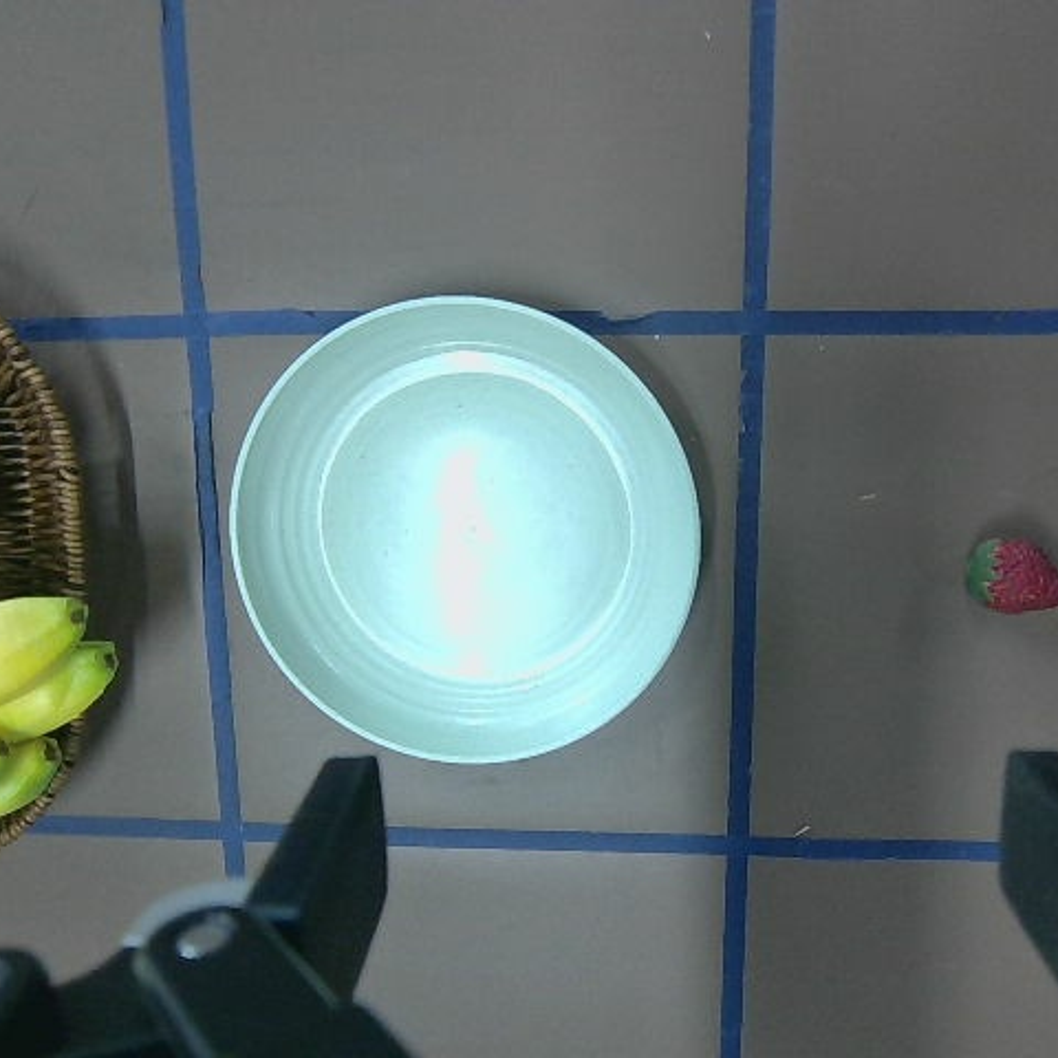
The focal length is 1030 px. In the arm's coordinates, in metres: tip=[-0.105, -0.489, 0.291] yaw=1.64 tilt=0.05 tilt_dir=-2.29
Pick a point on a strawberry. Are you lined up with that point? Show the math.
Strawberry: at (1012, 578)
Where the gripper would land: (683, 507)
Gap right in the image ≈ 0.132 m
Gap up in the image ≈ -0.028 m
Image right, in the arm's axes = (cos(yaw), sin(yaw)) = (cos(1.64), sin(1.64)) = (-0.069, 0.998)
Image up, in the arm's axes = (-sin(yaw), cos(yaw)) = (-0.998, -0.069)
Move = gap right × image right + gap up × image up = 0.132 × (-0.069, 0.998) + (-0.028) × (-0.998, -0.069) = (0.019, 0.134) m
New position = tip + move = (-0.105, -0.489) + (0.019, 0.134) = (-0.086, -0.355) m
Distance to move = √(0.019² + 0.134²) = 0.135 m
Lined up (within 0.02 m)? 0.135 ≥ 0.02, so no
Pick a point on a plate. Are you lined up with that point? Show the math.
Plate: at (463, 530)
Where the gripper would land: (683, 507)
Gap right in the image ≈ -0.094 m
Gap up in the image ≈ -0.012 m
Image right, in the arm's axes = (cos(yaw), sin(yaw)) = (cos(1.64), sin(1.64)) = (-0.069, 0.998)
Image up, in the arm's axes = (-sin(yaw), cos(yaw)) = (-0.998, -0.069)
Move = gap right × image right + gap up × image up = -0.094 × (-0.069, 0.998) + (-0.012) × (-0.998, -0.069) = (0.018, -0.093) m
New position = tip + move = (-0.105, -0.489) + (0.018, -0.093) = (-0.087, -0.582) m
Distance to move = √(0.018² + (-0.093)²) = 0.095 m
Lined up (within 0.02 m)? 0.095 ≥ 0.02, so no
